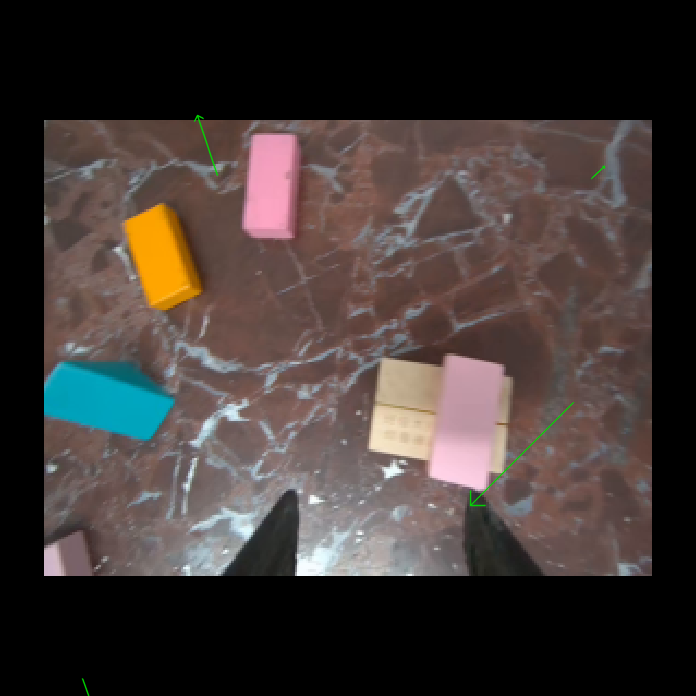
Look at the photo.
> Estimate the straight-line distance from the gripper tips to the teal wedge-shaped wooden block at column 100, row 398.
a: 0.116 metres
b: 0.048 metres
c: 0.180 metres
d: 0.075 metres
c: 0.180 metres
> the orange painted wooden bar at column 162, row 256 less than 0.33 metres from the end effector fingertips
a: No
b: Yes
b: Yes
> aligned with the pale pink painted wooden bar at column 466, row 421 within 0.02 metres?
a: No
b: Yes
a: No
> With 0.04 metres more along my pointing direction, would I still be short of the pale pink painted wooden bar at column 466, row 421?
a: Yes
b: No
a: Yes
